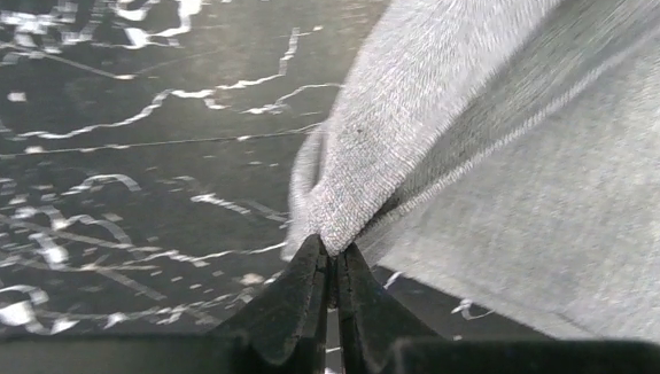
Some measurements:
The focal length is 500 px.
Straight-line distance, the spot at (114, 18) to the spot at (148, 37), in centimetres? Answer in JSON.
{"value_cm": 1.8}
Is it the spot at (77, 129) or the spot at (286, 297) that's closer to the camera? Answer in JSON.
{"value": "spot at (286, 297)"}
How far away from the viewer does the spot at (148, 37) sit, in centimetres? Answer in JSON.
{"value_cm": 22.5}
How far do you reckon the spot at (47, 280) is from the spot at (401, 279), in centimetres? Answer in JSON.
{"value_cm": 19.0}
